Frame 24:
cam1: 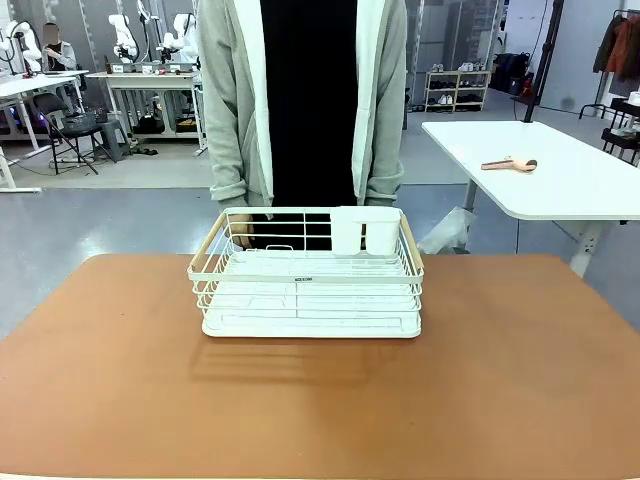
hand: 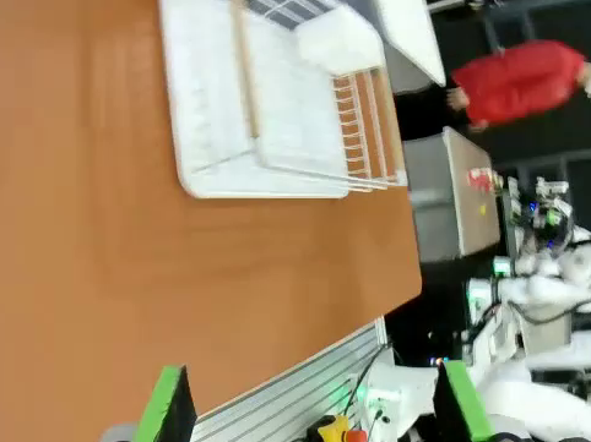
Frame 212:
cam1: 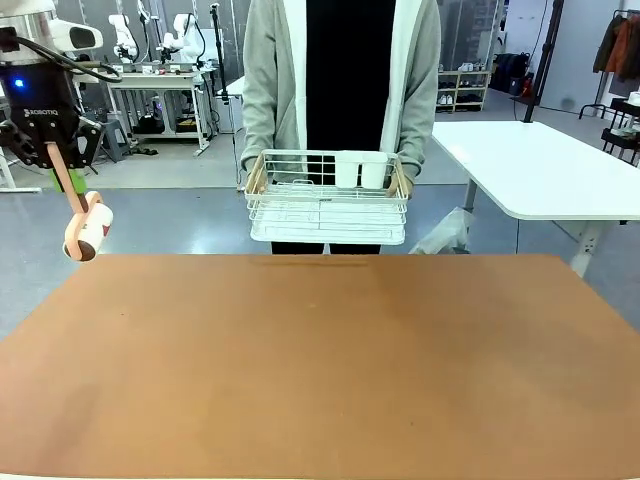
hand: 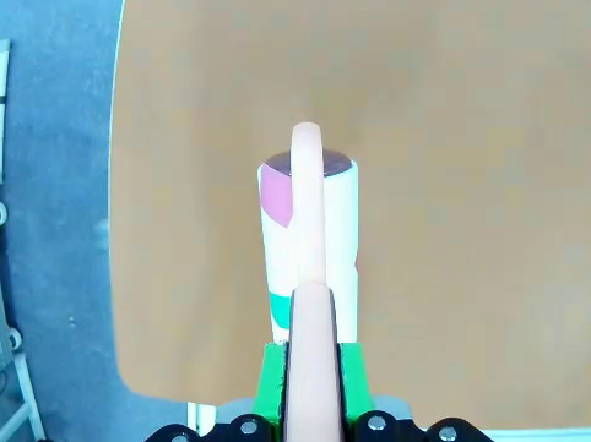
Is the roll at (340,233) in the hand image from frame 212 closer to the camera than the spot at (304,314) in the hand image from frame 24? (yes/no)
Yes.

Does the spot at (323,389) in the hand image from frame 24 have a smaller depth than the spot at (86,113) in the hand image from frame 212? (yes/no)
Yes.

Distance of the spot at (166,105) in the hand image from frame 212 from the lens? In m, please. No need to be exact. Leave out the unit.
0.44

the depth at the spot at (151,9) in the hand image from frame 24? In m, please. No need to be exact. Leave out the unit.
0.53

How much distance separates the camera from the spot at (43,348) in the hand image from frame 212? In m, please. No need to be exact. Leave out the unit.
1.48

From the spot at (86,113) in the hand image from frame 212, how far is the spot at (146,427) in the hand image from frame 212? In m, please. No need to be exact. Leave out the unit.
1.16

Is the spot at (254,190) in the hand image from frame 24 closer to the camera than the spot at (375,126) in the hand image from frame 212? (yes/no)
No.

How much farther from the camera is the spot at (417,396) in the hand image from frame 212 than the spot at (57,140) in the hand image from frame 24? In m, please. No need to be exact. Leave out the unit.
0.08

